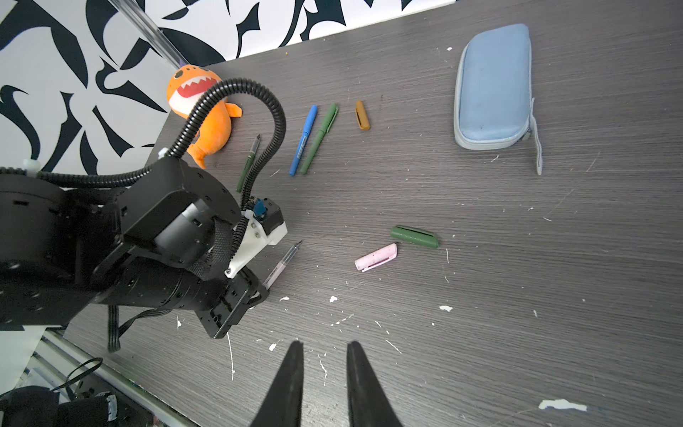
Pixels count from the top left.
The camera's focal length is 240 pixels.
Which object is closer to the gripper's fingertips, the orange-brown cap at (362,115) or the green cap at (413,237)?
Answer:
the green cap
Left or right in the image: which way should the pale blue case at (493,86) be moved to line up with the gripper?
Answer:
left
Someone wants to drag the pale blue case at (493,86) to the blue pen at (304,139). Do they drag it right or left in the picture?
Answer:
left
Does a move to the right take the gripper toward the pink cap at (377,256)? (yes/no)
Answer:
yes
